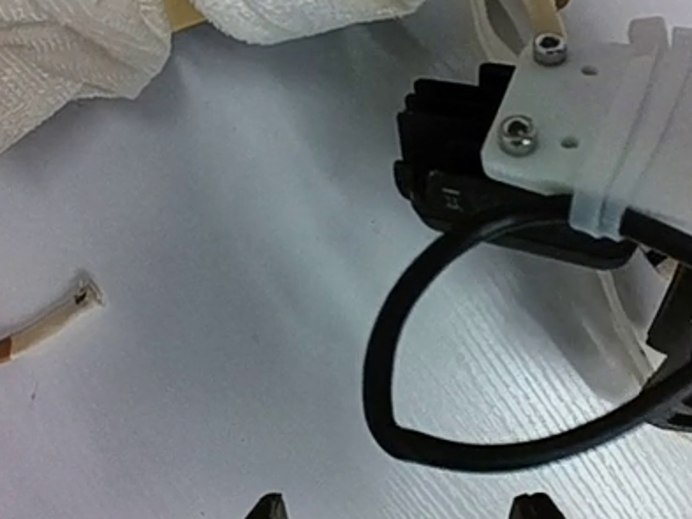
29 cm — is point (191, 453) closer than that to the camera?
yes
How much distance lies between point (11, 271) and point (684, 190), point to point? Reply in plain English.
Point (11, 271) and point (684, 190) sit about 23.1 cm from each other.
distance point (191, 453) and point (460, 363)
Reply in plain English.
From point (191, 453) to point (460, 363) it is 10.2 cm.
